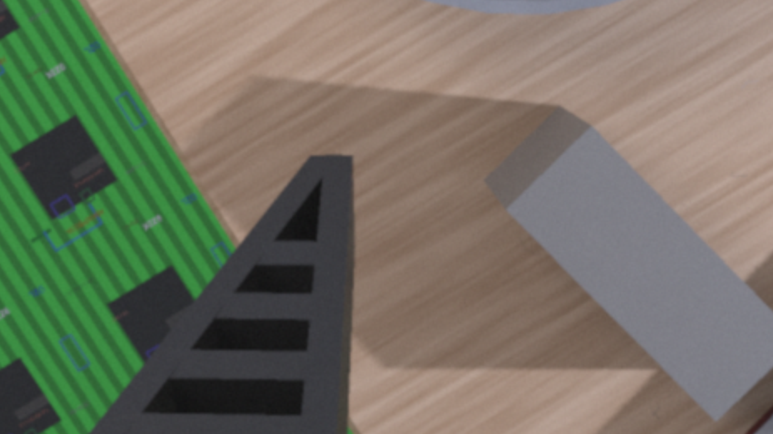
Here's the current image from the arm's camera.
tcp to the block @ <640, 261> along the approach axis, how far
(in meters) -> Roughly 0.097 m.
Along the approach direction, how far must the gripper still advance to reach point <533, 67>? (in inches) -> Roughly 5.9 in.
